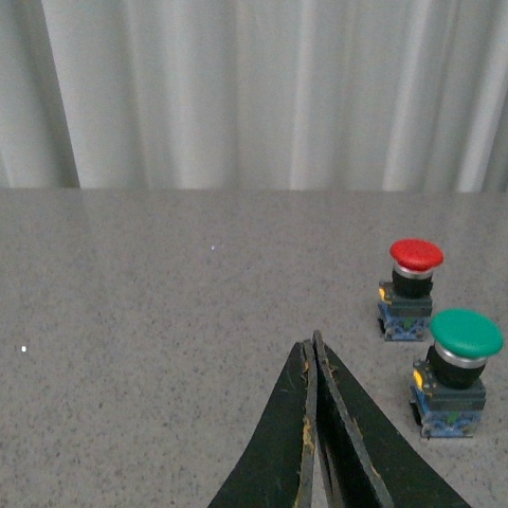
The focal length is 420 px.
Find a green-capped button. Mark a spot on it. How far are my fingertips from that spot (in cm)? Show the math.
Where the fingertips would meet: at (301, 349), depth ~ 10.2 cm
Green-capped button: at (463, 330), depth ~ 23.4 cm
Ahead = object depth - fingertip depth = 23.4 - 10.2 = 13.2 cm
Right of the fingertips ~ 10.2 cm
Down from the fingertips ~ 1.8 cm
Straight-line distance = sqrt(ahead**2 + right**2 + down**2) = sqrt(13.2**2 + 10.2**2 + 1.8**2) = 16.8 cm
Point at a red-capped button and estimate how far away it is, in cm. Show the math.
Pixel: (416, 254)
Edge pixels: (391, 255), (442, 255)
Apparent span = 442 - 391 = 51 px
True span ~ 3.7 cm
Depth = focal length * true span / apparent span = 420 * 3.7 / 51 = 30.5 cm
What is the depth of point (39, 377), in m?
0.307
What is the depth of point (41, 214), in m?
0.575
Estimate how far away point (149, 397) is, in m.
0.290
